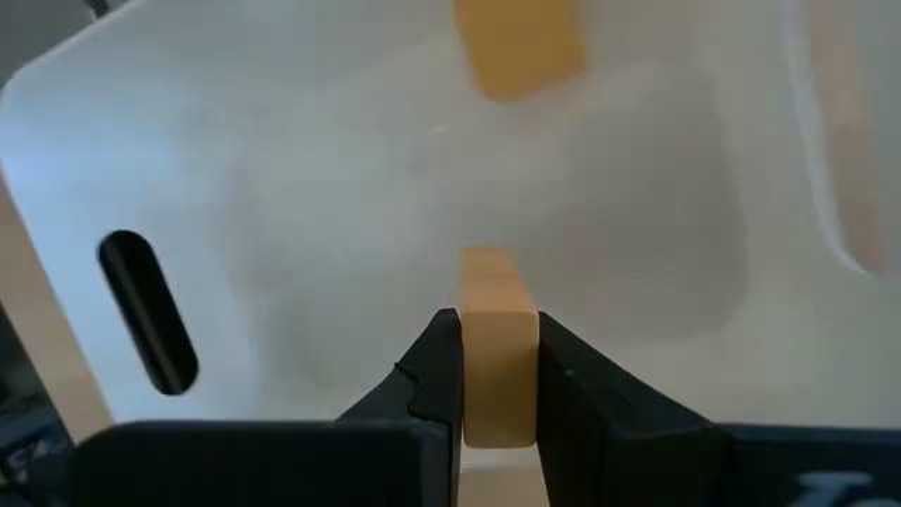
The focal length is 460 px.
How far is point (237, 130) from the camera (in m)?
0.180
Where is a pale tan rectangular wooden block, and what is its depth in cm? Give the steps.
Location: (499, 318)
Endpoints: (463, 347), (537, 347)
Size in pixels = 537 − 463 = 74 px
True size ≈ 1.4 cm
Depth = focal length × true size ÷ size in pixels = 460 × 1.4 ÷ 74 = 8.7 cm
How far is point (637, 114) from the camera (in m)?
0.144
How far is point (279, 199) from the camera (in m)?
0.180
